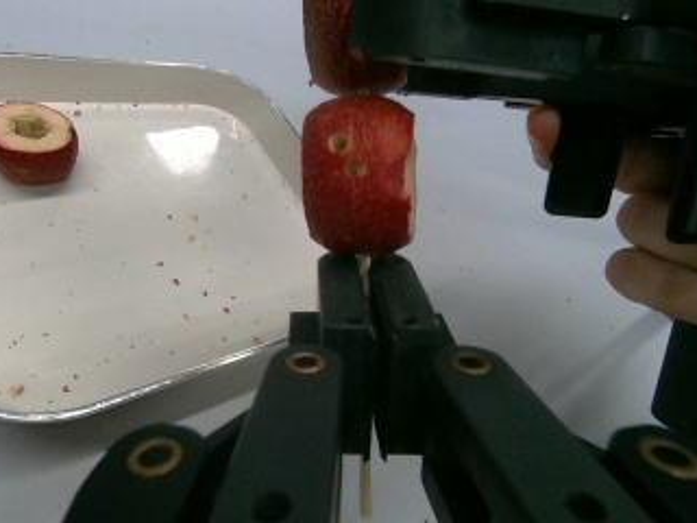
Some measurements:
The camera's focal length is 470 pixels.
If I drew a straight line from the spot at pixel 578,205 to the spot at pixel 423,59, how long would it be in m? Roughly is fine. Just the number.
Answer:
0.09
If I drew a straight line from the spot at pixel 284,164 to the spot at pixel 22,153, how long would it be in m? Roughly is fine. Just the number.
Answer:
0.11
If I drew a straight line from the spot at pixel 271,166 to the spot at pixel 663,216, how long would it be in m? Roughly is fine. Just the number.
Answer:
0.16
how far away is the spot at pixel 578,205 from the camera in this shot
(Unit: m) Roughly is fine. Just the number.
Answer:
0.14
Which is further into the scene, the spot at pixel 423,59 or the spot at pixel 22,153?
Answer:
spot at pixel 22,153
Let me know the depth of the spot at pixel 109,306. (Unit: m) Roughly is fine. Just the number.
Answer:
0.14
